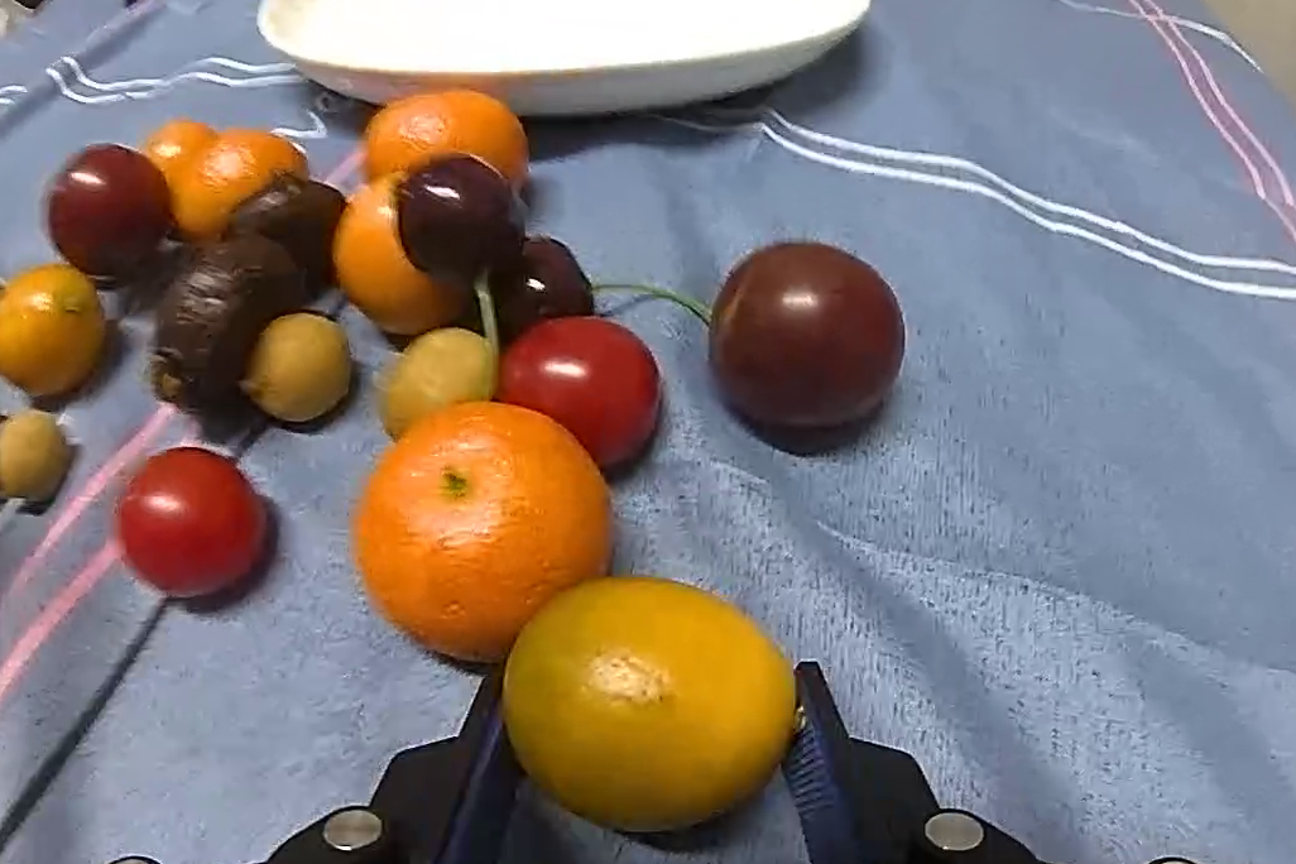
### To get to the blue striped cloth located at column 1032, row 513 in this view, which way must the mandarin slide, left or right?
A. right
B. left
A.

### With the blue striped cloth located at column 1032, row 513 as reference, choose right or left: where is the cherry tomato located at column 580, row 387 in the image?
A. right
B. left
B.

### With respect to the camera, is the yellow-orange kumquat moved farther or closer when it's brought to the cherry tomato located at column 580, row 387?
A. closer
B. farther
B.

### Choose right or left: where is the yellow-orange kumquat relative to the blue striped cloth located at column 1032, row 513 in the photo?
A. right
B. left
B.

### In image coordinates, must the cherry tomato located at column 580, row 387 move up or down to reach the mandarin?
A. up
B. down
B.

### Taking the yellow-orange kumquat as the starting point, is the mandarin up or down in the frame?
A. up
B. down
A.

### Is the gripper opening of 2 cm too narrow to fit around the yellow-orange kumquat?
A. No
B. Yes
B.

